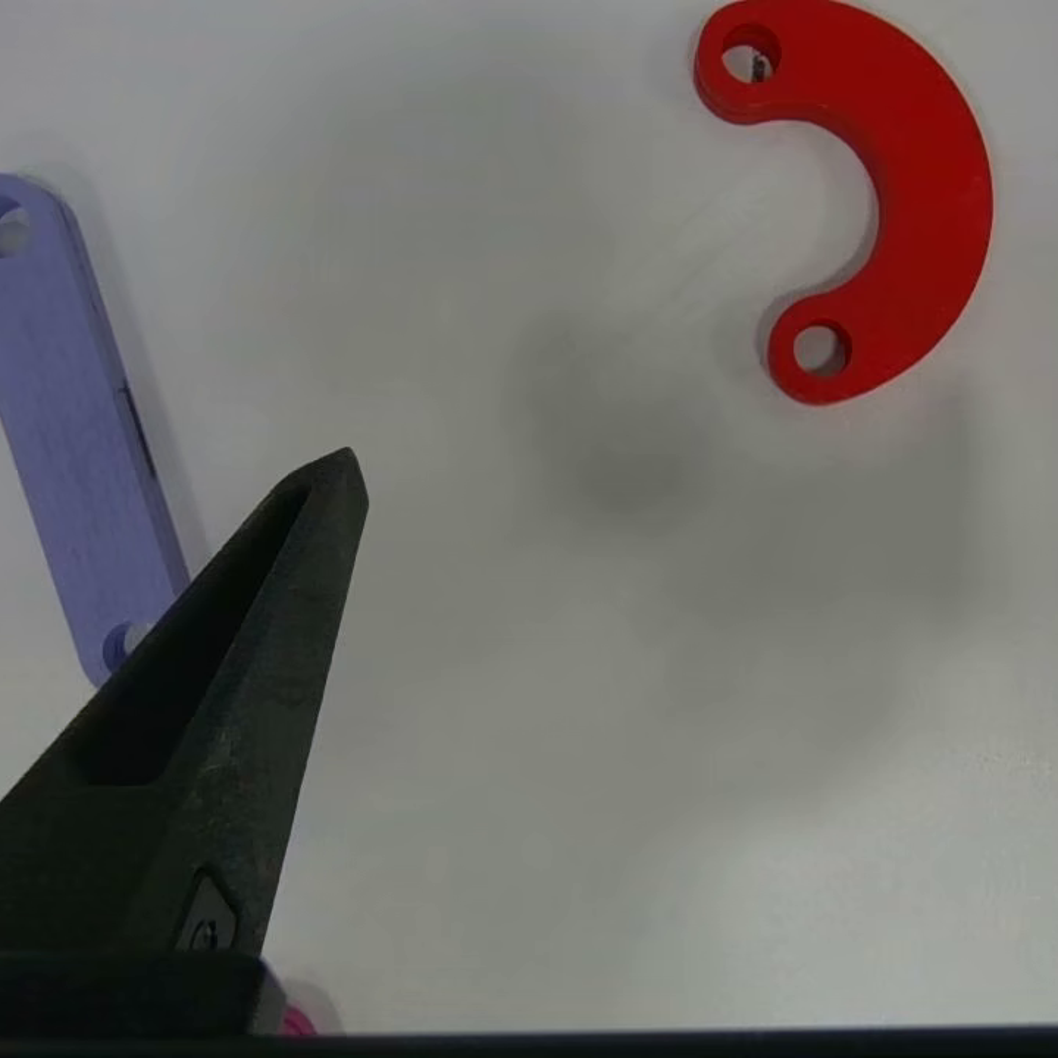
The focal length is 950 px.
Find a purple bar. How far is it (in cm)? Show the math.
Position in the image: (66, 425)
Endpoints: (8, 440), (131, 399)
Size in pixels = √((131 − 8)² + (440 − 399)²) = 130 px
Physical size ≈ 2.0 cm
Distance from the camera = focal length × physical size / size in pixels = 950 × 2.0 / 130 = 14.6 cm
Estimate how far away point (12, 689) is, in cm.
15.9
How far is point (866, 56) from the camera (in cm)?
15.8
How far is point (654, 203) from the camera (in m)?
0.16
